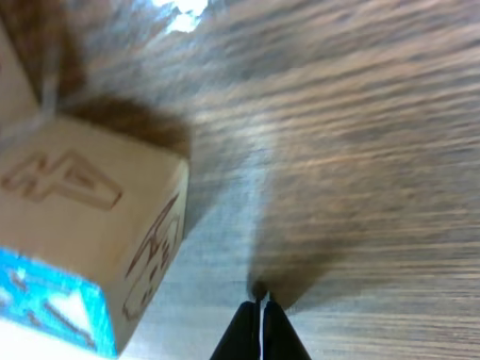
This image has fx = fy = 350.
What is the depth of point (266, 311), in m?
0.085
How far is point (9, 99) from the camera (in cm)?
6.1
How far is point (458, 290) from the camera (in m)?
0.073
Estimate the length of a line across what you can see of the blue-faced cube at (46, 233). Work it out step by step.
Actual size ≈ 3.8 cm
Edge pixels: (13, 320), (89, 125)
Apparent size = √((89 - 13)² + (320 - 125)²) = 209 px
